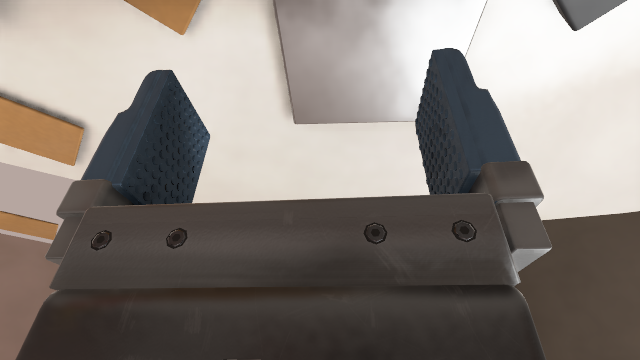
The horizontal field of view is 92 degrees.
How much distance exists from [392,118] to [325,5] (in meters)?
0.086

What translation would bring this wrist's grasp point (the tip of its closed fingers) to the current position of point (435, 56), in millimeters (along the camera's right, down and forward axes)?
(46, -8, -22)

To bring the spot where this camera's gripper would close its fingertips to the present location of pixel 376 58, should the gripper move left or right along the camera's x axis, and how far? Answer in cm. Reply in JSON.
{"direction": "right", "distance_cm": 3.7}

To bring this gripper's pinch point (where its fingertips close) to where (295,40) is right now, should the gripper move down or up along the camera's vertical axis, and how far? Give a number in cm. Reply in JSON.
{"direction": "up", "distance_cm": 3.9}

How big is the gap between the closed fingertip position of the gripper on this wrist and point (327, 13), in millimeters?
51

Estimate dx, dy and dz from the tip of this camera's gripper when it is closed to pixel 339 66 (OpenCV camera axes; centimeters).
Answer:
(1.7, -3.0, 4.5)

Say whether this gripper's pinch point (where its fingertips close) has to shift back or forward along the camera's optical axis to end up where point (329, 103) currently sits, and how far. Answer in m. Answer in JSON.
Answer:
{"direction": "forward", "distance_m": 0.068}

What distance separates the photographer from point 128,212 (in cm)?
7.3

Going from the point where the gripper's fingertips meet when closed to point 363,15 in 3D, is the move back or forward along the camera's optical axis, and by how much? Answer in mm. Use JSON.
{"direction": "forward", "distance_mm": 21}

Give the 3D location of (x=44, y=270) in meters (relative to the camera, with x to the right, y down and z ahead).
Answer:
(-2.147, 0.705, 2.397)

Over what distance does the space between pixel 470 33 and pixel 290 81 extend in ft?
0.321

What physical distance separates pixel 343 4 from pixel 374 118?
7.8 cm

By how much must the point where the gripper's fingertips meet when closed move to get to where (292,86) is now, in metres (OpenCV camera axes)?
(-0.010, -0.022, 0.057)

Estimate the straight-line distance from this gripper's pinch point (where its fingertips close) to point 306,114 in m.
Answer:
0.077

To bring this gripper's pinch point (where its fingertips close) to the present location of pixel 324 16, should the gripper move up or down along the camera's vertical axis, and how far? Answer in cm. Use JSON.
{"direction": "up", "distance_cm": 4.5}

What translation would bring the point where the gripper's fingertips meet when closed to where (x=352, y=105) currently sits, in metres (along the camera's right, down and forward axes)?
(0.027, -0.014, 0.069)

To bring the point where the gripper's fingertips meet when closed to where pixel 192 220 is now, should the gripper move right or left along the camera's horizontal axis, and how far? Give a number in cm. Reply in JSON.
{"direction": "left", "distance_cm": 2.2}

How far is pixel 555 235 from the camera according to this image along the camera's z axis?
1.009 m

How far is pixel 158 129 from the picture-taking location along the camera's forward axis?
0.106m

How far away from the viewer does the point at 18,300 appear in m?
2.240
